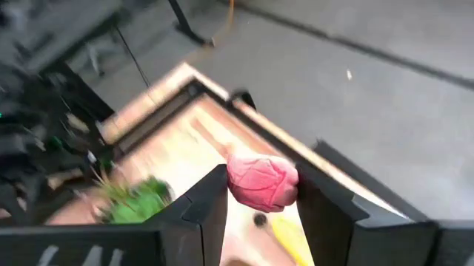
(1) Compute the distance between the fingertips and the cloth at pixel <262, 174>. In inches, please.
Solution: The distance from the fingertips to the cloth at pixel <262, 174> is 0.5 inches.
